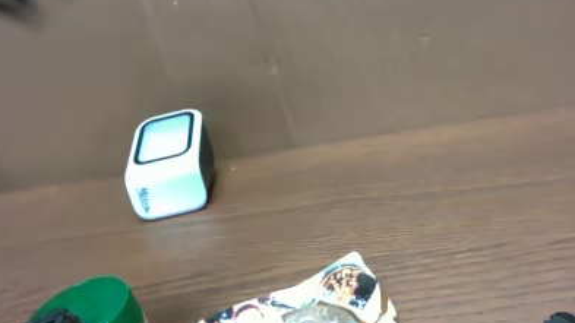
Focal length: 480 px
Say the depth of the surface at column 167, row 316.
40.4 cm
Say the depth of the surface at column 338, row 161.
58.1 cm
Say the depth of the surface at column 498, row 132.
53.9 cm
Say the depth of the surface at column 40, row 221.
65.2 cm
